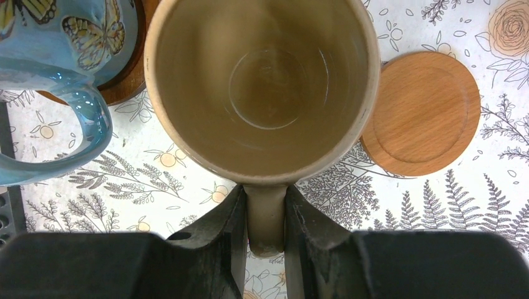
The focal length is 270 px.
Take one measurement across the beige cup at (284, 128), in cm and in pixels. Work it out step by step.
Real size: about 7.5 cm
Endpoints: (165, 128), (362, 128)
Apparent size = 362 - 165 = 197 px
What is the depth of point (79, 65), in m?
0.130
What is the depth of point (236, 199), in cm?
11.1
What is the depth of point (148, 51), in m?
0.097
